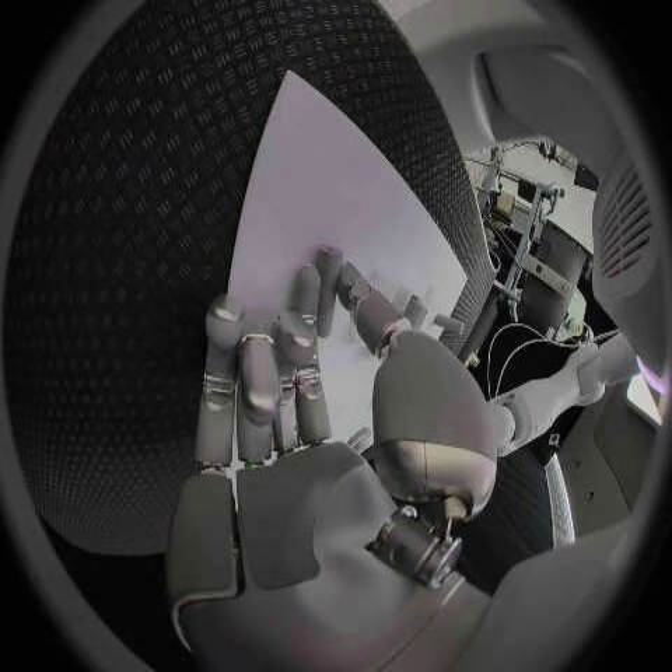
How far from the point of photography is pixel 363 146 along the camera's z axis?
96 millimetres

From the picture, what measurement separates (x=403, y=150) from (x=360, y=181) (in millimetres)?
51

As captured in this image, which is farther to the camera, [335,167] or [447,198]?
[447,198]

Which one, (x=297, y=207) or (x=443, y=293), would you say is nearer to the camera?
(x=297, y=207)

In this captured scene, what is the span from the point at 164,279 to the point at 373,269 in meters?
0.145

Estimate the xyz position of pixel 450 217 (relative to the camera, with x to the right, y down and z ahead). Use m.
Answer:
(0.149, -0.117, 0.189)

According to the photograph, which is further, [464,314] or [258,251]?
[464,314]

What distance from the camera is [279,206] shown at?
0.291ft

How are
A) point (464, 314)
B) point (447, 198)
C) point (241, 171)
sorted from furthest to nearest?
point (464, 314) → point (447, 198) → point (241, 171)

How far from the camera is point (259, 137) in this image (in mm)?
70

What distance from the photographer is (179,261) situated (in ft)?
0.246

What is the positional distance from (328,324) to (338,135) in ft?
0.331

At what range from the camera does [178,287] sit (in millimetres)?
80

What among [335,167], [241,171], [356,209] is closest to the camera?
[241,171]

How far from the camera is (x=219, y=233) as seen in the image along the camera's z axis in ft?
0.267

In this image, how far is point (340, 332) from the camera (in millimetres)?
165

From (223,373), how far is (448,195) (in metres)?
0.253

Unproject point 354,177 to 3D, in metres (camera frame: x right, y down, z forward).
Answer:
(0.015, -0.081, 0.104)

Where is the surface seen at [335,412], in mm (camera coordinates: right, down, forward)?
(5, 80, 231)

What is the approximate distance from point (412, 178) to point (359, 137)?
0.212ft

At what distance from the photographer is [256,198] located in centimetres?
8.0

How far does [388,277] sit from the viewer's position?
0.545 ft

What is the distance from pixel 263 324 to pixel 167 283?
0.062m
